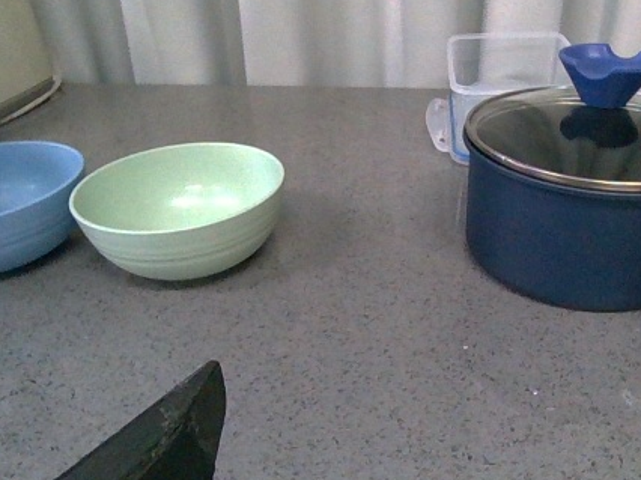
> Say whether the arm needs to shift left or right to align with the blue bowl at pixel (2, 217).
left
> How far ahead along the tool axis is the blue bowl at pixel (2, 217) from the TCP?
24.5 centimeters
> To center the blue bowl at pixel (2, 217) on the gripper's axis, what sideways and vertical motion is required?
left by 25.7 centimeters; down by 9.8 centimeters
